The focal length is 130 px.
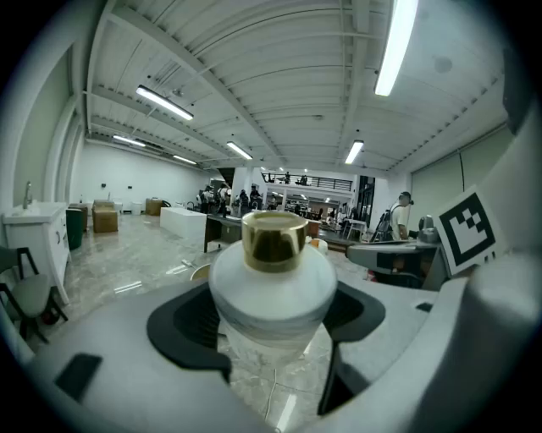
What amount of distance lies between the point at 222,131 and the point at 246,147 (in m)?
1.12

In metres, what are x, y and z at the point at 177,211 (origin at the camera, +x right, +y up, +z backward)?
(-2.498, 0.063, -3.004)

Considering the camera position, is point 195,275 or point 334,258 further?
point 334,258

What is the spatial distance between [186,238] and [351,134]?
180.86 inches

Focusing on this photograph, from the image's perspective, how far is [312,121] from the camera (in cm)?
224.5

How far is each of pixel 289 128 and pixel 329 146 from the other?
4.319 feet

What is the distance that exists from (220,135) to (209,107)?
1.28 metres

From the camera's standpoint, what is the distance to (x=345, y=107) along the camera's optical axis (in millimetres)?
1636

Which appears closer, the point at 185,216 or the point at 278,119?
the point at 278,119

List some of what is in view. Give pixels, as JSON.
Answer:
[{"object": "container", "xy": [272, 279]}]

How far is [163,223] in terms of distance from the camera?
3.14 metres

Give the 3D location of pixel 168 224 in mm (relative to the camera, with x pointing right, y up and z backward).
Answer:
(-2824, -290, -3018)

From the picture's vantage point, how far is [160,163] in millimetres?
4401

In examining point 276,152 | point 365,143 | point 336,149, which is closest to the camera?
point 365,143

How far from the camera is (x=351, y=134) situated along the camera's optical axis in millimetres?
2338

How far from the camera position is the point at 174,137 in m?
3.30

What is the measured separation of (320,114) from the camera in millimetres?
1987

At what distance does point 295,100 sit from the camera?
5.713 feet
